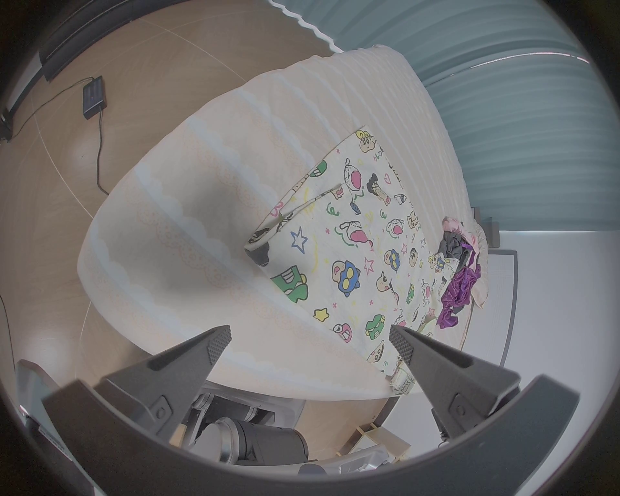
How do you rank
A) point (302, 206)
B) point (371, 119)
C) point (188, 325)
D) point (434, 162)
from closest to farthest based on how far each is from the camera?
point (188, 325) → point (302, 206) → point (371, 119) → point (434, 162)

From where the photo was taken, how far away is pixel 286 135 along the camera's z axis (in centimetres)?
18.3

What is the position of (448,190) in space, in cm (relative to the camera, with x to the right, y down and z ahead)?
(59.7, -24.9, 57.2)

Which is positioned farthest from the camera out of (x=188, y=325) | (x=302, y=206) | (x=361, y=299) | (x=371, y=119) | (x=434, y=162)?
(x=434, y=162)

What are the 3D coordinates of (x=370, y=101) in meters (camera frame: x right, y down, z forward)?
(0.135, -0.327, 0.286)

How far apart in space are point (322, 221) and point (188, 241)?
0.459 feet

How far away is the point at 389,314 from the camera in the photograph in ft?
0.88

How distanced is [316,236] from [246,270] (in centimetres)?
8.2

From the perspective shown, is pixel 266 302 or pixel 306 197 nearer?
pixel 266 302

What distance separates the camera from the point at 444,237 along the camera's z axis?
1.649 ft

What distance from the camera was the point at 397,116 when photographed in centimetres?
34.8

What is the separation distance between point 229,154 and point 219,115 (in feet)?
0.17

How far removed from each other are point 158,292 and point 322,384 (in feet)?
0.80

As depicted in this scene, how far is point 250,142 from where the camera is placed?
16.1 cm

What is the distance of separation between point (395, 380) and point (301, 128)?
518 millimetres

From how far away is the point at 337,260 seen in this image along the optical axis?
20.5 centimetres

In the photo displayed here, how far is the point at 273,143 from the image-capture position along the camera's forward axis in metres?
0.17

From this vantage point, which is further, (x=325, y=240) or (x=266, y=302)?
(x=325, y=240)

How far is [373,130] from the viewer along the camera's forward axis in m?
0.28

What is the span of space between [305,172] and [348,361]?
0.931 ft

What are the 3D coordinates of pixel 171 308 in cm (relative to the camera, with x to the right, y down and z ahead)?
(-12.4, 5.5, 11.9)

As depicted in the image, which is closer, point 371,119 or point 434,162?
point 371,119

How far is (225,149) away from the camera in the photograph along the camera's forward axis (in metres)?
0.15
